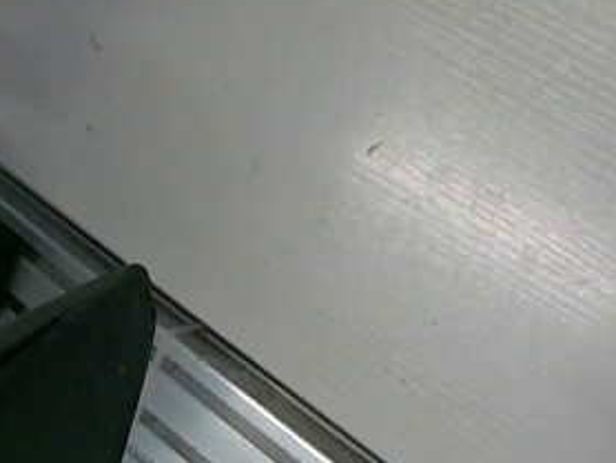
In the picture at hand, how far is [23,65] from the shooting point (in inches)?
18.32

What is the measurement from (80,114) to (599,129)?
0.260 meters

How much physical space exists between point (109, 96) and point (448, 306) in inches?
7.92

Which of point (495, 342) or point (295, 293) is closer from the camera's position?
point (495, 342)

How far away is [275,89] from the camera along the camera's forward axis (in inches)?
14.68

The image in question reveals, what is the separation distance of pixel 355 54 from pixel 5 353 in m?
0.262

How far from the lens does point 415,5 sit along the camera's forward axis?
332mm

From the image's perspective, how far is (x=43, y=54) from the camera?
1.495 ft

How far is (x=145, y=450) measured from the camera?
16.87 inches

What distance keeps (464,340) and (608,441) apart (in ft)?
0.210

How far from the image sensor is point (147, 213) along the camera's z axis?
42.1 cm

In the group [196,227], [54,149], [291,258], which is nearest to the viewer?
[291,258]

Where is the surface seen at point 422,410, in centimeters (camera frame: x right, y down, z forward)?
(4.5, 7.0, 34.3)

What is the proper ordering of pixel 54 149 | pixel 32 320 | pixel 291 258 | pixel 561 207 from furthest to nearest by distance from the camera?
pixel 54 149 > pixel 291 258 > pixel 561 207 > pixel 32 320

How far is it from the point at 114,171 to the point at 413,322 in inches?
6.82

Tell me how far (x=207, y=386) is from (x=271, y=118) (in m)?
0.125

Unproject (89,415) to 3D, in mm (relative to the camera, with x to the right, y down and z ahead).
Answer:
(-30, 26, 129)

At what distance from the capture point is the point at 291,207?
0.373m

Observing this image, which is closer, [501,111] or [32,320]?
[32,320]

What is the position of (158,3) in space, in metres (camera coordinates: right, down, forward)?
(-0.068, -0.106, 0.408)

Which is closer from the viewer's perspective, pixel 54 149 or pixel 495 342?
pixel 495 342

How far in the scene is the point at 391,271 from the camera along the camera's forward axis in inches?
13.65

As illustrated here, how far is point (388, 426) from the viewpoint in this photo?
35.3 cm
